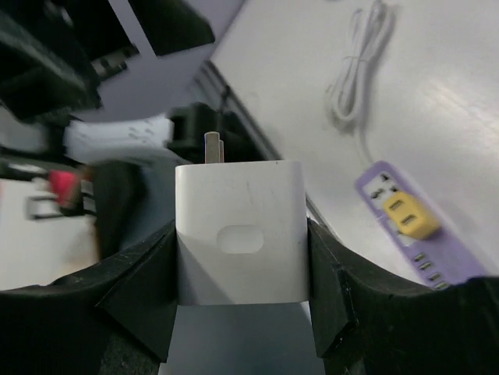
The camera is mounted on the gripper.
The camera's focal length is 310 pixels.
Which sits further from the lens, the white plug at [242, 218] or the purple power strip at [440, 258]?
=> purple power strip
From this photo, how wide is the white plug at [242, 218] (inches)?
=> 2.0
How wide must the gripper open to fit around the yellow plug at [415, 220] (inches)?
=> 1.2
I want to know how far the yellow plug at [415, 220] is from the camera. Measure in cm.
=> 27.6
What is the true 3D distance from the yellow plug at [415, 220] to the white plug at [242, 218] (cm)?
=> 21.7
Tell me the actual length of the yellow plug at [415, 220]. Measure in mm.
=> 51
